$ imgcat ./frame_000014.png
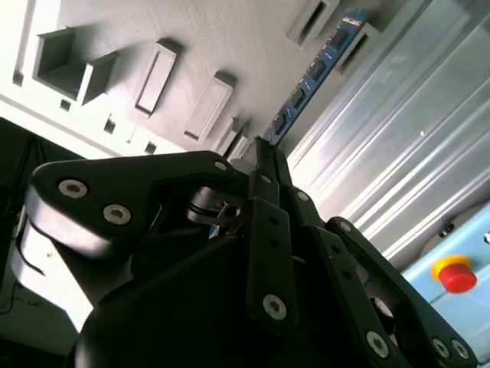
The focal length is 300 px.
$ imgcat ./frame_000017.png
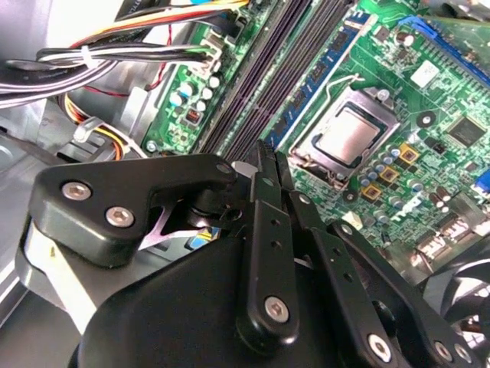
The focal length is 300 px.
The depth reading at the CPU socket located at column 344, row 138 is twenty centimetres.
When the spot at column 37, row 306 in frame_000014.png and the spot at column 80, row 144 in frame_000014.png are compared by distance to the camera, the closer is the spot at column 80, row 144 in frame_000014.png.
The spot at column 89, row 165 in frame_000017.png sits eight centimetres from the camera.
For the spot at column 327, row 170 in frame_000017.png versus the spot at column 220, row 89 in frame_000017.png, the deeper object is the spot at column 327, row 170 in frame_000017.png.
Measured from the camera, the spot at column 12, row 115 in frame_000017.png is seventeen centimetres away.
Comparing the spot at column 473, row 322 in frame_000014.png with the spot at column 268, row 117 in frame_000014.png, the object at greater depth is the spot at column 473, row 322 in frame_000014.png.
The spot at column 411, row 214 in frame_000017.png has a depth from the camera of twenty-four centimetres.
